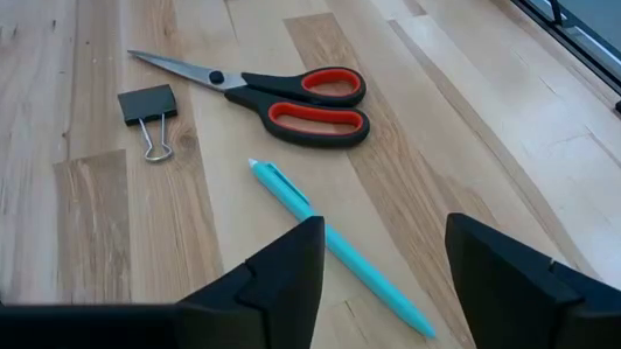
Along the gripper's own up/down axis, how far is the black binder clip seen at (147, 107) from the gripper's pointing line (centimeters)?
Up: 0.7 centimetres.
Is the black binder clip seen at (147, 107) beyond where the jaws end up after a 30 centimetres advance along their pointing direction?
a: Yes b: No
b: No
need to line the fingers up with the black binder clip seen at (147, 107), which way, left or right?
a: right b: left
b: left
